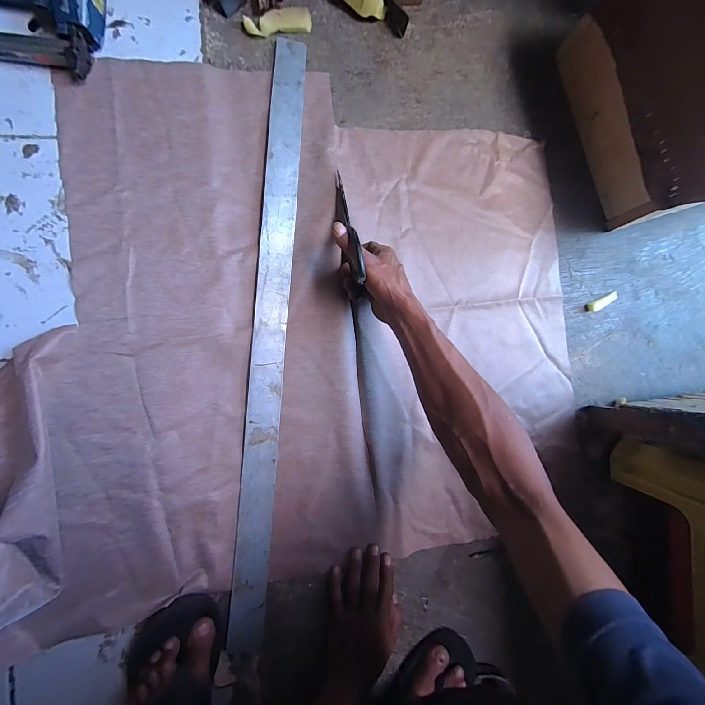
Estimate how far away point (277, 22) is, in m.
0.48
